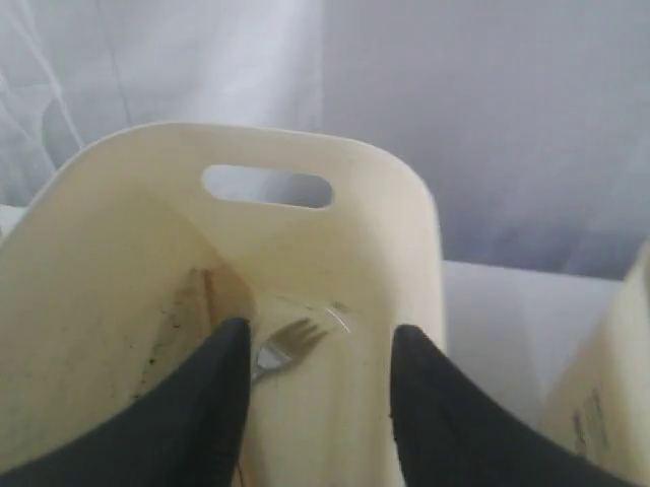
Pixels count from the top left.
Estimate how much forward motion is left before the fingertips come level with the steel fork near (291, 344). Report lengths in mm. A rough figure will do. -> ~199mm
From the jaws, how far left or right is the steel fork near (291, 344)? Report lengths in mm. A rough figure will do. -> Left 19mm
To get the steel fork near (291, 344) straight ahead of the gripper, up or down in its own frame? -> Down
